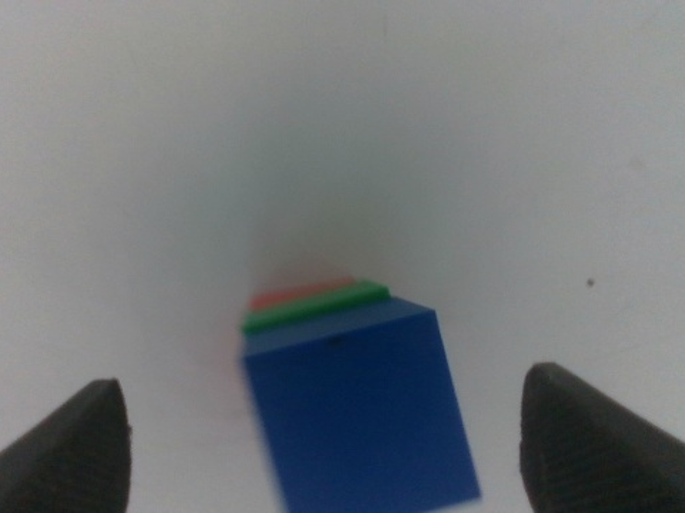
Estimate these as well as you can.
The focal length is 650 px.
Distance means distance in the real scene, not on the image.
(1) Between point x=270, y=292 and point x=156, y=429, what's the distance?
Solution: 79mm
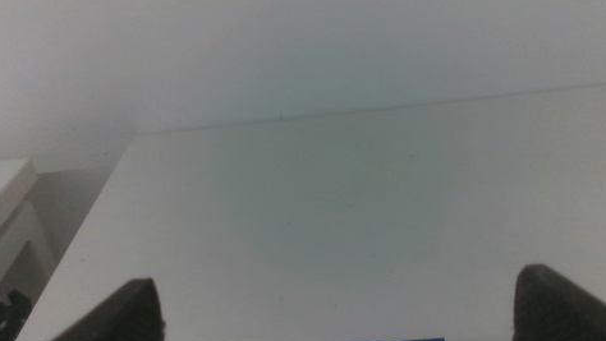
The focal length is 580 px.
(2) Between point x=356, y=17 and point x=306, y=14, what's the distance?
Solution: 49mm
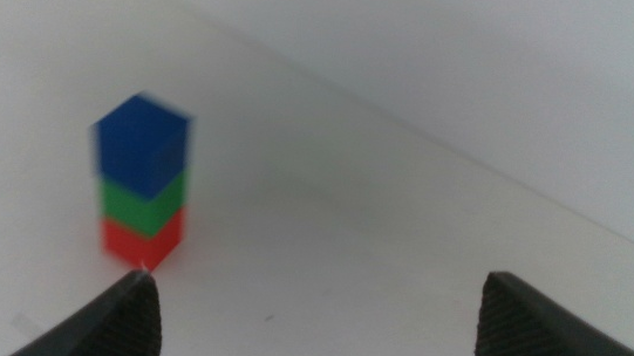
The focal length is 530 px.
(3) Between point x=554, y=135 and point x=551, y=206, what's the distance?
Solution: 89mm
